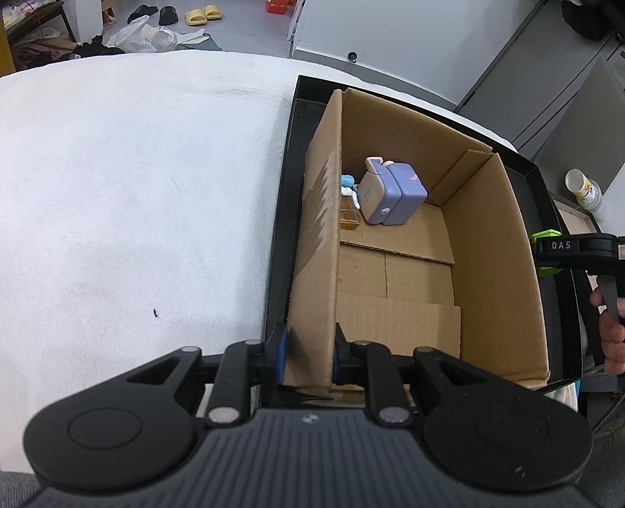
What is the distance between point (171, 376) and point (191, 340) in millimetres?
126

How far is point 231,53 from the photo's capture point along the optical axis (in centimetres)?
32.4

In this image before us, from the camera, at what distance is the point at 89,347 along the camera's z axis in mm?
160

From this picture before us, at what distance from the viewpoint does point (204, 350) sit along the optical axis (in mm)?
186

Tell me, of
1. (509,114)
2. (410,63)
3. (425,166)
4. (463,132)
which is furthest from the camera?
(410,63)

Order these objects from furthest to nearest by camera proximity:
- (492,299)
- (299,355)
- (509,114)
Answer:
(509,114) > (492,299) > (299,355)

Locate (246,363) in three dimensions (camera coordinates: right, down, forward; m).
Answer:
(-0.019, 0.031, 0.084)

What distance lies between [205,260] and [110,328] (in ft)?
0.30

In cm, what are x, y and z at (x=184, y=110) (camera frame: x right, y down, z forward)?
(-13.7, -16.5, 26.8)

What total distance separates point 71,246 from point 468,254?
1.140 ft

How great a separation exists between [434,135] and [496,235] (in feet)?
0.32

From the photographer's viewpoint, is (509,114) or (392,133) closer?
(392,133)

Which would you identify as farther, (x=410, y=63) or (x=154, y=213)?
(x=410, y=63)

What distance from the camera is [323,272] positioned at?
0.13 metres

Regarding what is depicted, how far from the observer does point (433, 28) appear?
909mm

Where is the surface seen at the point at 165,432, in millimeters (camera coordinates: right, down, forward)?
(-31, 37, 49)

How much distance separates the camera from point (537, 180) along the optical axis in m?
0.37

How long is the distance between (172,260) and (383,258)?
17.3 cm

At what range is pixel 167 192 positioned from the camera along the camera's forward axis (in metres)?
0.23

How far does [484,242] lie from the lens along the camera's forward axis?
0.712 ft

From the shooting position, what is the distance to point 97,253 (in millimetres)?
188

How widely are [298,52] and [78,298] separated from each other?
1364 millimetres

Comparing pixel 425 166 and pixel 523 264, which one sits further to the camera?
pixel 425 166
